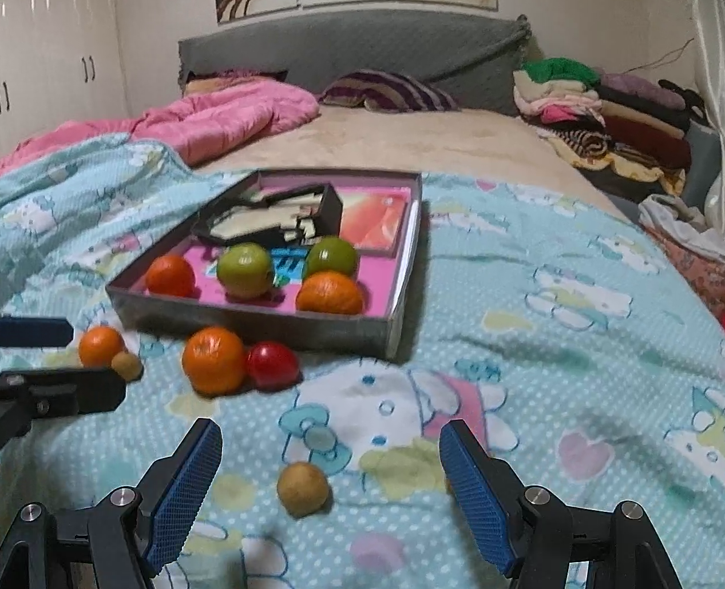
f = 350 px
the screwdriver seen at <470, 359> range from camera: can't see any screwdriver
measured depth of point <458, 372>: 7.3 inches
